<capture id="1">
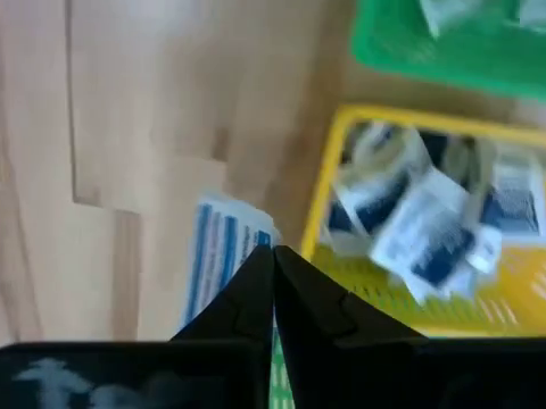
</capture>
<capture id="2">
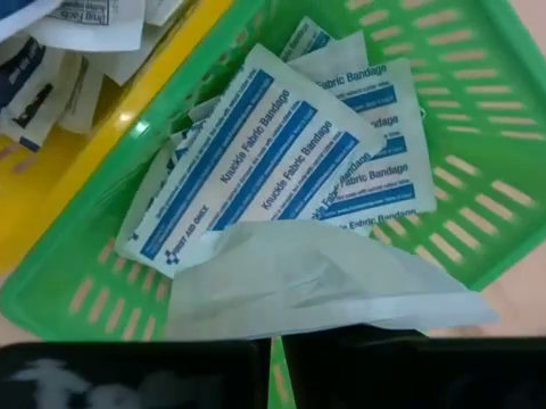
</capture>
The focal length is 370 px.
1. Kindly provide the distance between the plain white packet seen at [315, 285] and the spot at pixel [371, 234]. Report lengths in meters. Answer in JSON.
{"answer_m": 0.088}
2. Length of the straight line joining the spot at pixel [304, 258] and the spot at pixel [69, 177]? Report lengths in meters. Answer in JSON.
{"answer_m": 0.062}
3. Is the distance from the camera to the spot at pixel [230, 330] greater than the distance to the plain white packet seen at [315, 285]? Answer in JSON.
{"answer": false}
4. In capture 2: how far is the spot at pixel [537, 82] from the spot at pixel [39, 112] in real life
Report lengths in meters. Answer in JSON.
{"answer_m": 0.150}
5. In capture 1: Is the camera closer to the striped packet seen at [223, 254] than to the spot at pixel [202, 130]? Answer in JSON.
{"answer": true}
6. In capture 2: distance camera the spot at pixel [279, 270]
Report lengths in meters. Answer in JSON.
{"answer_m": 0.089}
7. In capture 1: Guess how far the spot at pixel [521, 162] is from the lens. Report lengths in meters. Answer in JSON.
{"answer_m": 0.185}
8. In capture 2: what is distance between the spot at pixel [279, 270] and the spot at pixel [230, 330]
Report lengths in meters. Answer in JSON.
{"answer_m": 0.029}
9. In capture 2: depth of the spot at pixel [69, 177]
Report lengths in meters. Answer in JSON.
{"answer_m": 0.089}
